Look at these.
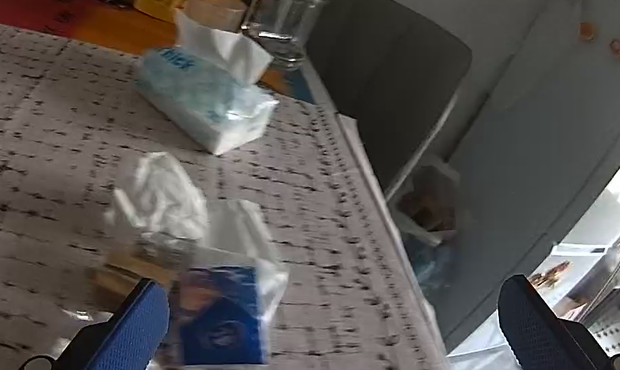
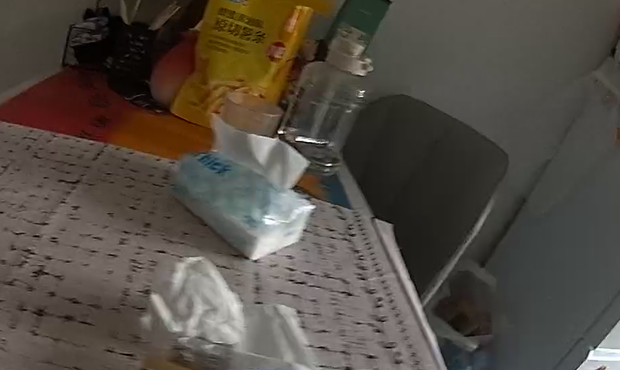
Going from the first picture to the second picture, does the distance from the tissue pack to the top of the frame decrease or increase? increase
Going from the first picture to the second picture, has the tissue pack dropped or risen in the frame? dropped
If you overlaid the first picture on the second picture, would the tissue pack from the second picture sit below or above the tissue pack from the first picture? below
